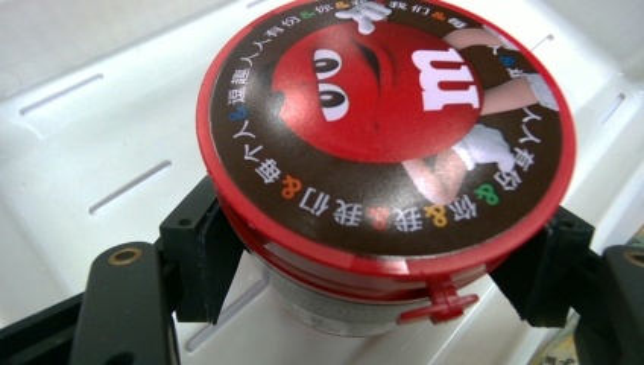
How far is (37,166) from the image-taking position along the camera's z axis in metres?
0.134

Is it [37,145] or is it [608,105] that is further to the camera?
[608,105]

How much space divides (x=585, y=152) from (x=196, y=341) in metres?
0.214

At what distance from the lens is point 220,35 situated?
0.173m

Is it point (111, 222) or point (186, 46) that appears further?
point (186, 46)

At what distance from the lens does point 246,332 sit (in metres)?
0.123

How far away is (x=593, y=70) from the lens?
20.5cm

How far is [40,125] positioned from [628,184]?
0.291 meters

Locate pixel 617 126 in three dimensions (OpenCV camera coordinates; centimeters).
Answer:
(17.3, -3.2, 19.0)

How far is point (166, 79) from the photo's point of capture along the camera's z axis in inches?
6.22

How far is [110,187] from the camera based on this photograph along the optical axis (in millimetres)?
135

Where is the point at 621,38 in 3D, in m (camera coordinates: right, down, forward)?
(0.183, -0.087, 0.198)

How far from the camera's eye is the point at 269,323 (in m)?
0.125

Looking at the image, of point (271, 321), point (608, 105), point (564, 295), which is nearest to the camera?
point (564, 295)

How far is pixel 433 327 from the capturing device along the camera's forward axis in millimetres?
134

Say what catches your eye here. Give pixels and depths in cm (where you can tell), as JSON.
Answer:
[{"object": "tray", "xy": [91, 137], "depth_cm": 14.2}, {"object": "red lid", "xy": [383, 137]}]

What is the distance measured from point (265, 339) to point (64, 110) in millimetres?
132
